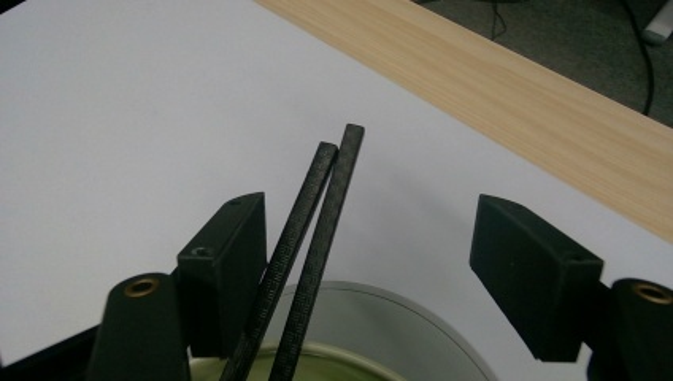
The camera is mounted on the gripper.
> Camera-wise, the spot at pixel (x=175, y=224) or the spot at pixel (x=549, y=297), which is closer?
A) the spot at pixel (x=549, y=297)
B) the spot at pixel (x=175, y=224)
A
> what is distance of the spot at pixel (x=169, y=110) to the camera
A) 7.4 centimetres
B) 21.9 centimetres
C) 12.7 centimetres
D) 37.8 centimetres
B
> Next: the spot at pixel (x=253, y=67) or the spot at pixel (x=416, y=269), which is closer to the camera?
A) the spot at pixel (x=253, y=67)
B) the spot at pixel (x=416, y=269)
B
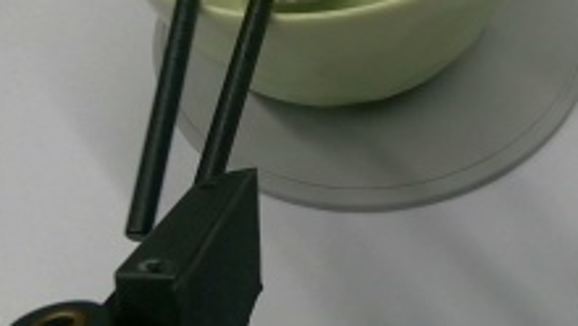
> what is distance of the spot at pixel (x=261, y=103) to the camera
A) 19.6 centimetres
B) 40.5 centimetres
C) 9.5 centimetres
A
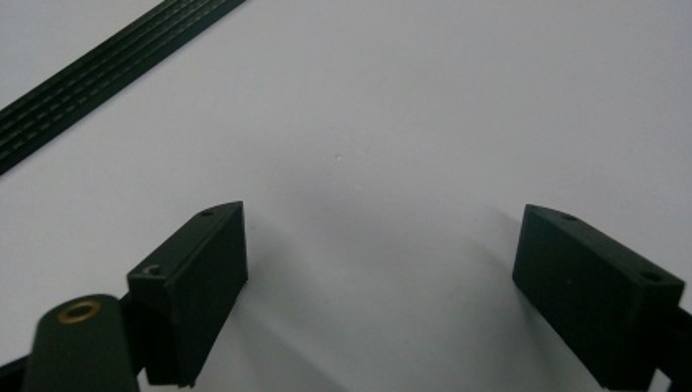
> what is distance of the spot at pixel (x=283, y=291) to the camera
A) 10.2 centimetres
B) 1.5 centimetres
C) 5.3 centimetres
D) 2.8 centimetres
A
